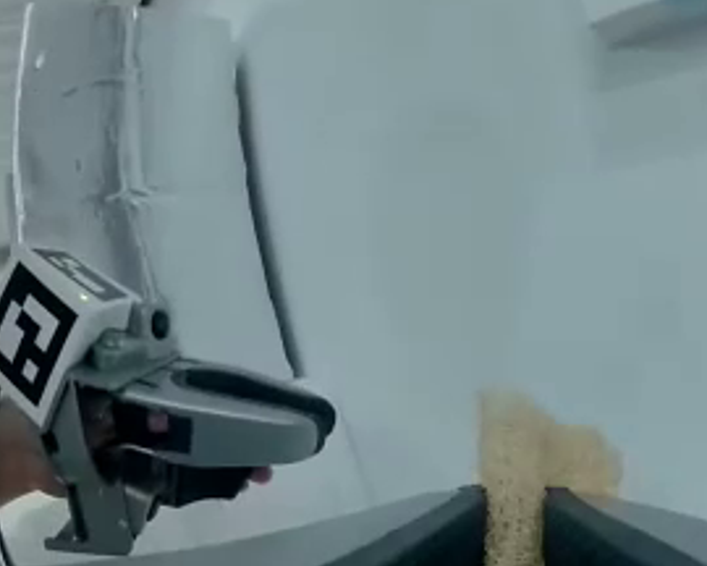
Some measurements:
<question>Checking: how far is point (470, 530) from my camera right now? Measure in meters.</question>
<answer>Approx. 0.089 meters</answer>
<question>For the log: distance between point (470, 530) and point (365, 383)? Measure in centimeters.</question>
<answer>Approx. 50.1 centimeters</answer>
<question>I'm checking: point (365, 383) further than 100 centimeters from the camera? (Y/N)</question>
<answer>N</answer>
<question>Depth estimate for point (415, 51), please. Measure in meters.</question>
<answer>Approx. 0.417 meters</answer>
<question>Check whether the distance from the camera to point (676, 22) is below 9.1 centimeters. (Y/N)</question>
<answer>N</answer>
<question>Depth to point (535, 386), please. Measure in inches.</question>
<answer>Approx. 14.3 inches</answer>
